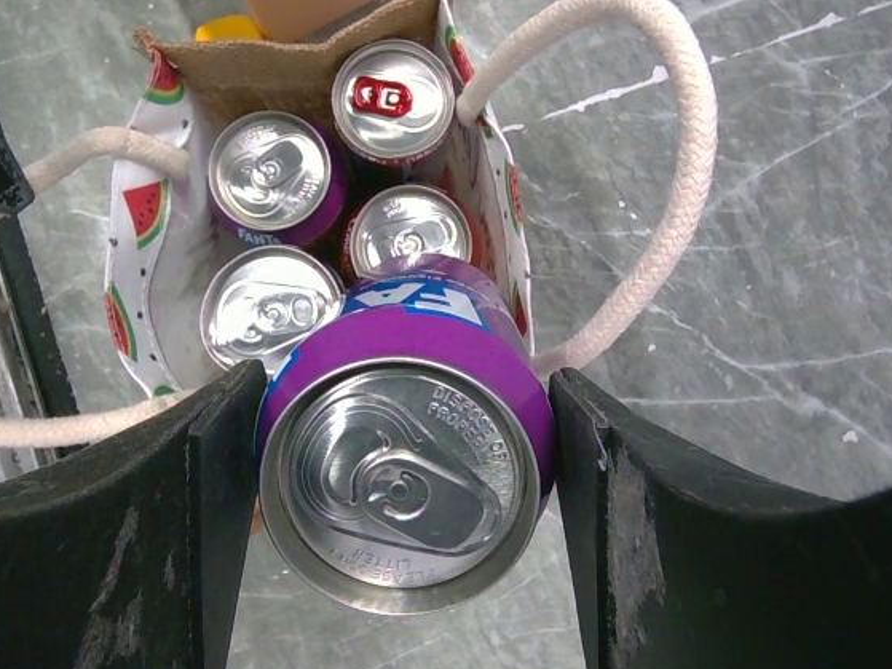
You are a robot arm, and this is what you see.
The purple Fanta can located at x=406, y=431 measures 6.0 centimeters across.
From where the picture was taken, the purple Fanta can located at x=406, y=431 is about 11.8 centimeters away.
